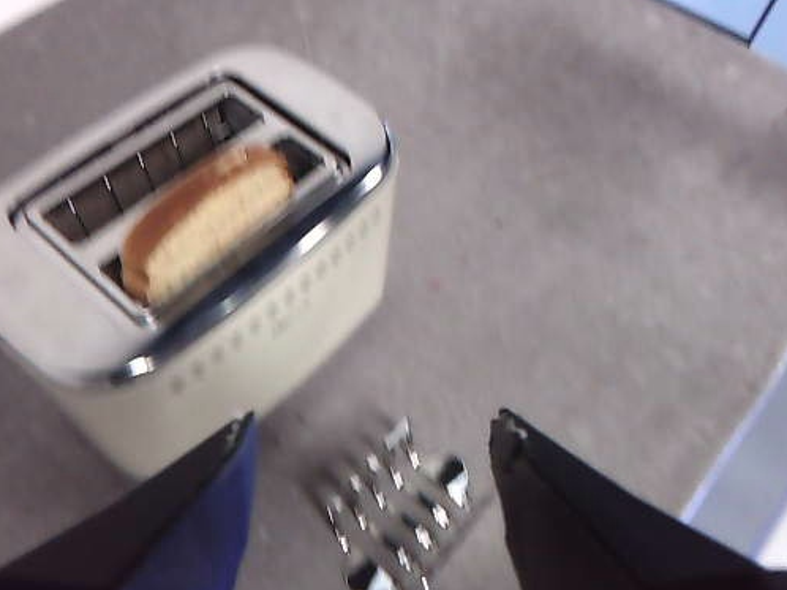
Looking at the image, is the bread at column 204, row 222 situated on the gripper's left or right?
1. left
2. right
1
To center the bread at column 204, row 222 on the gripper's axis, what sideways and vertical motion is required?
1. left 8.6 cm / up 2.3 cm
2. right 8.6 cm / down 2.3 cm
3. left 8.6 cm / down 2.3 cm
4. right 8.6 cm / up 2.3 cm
3
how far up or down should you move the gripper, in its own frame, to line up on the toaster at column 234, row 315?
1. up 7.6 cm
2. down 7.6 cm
2
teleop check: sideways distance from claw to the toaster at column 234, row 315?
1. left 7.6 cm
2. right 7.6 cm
1
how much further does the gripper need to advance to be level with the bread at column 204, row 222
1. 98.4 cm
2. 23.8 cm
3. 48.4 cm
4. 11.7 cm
2
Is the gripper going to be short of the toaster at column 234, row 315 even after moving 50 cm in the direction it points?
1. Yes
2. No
2
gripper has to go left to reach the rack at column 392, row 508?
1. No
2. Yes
1
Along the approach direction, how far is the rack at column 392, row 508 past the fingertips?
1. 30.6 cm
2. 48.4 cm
1
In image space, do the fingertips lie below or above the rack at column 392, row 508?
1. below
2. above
2
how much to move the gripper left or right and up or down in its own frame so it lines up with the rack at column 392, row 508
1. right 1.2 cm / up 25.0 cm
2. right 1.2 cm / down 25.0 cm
2
